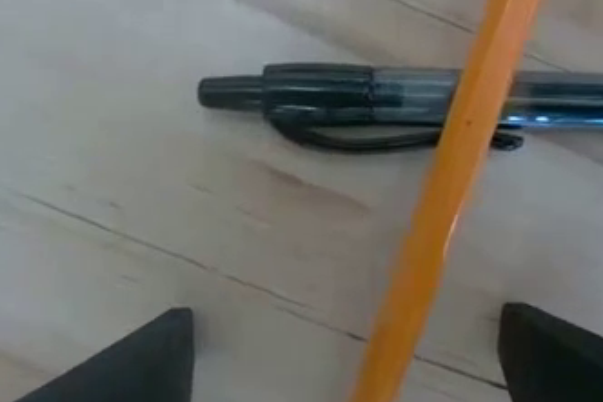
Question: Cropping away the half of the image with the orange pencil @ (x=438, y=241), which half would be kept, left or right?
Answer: left

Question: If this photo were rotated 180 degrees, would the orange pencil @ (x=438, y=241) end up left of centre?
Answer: yes

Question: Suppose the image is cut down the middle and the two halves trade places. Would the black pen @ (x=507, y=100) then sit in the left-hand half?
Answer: yes

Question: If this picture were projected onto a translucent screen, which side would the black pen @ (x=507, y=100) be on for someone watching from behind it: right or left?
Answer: left

